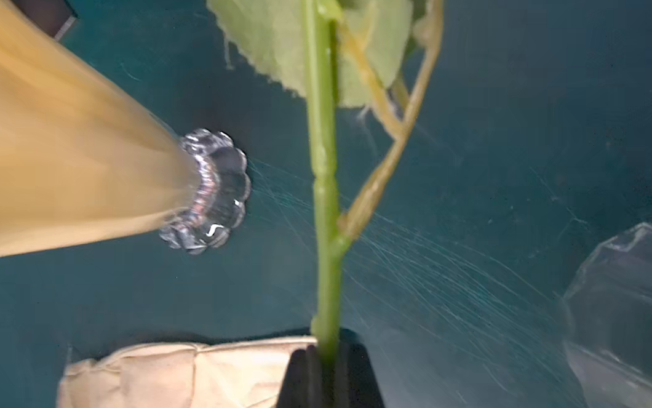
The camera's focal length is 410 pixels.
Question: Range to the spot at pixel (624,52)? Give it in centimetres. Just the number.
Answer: 25.4

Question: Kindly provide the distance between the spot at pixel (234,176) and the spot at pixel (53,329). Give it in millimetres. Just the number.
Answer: 211

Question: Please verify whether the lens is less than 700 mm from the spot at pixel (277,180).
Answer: Yes

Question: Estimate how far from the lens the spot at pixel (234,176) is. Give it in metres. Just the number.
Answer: 0.315

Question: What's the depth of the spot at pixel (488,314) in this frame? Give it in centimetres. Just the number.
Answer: 26.4

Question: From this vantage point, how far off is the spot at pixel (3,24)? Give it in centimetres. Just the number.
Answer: 12.9

